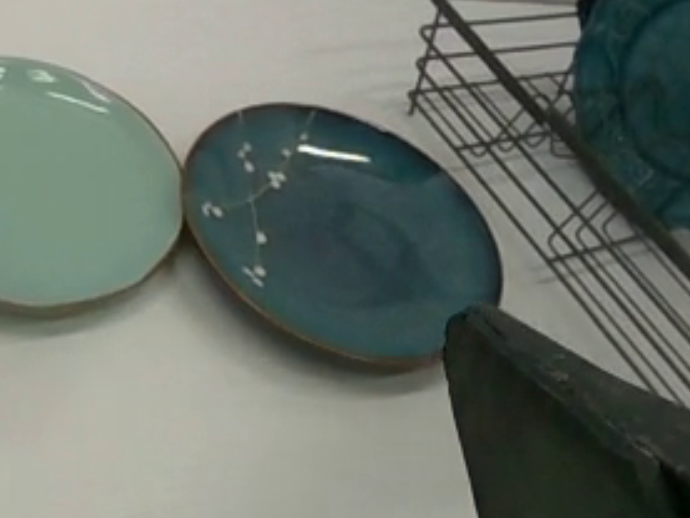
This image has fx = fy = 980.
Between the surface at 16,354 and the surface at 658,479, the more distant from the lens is the surface at 16,354.
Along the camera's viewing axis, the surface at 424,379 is 588 millimetres out.
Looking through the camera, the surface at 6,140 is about 568 millimetres away.
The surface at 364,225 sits 646 millimetres from the camera.
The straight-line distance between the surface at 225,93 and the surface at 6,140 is 178 millimetres.
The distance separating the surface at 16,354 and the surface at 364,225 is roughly 252 millimetres.
